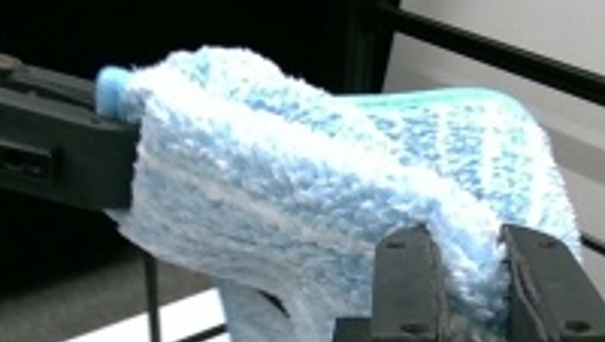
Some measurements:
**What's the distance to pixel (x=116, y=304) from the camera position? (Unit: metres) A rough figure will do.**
1.6

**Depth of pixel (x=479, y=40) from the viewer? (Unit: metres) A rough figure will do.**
1.2

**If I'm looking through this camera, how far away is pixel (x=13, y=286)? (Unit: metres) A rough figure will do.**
1.6

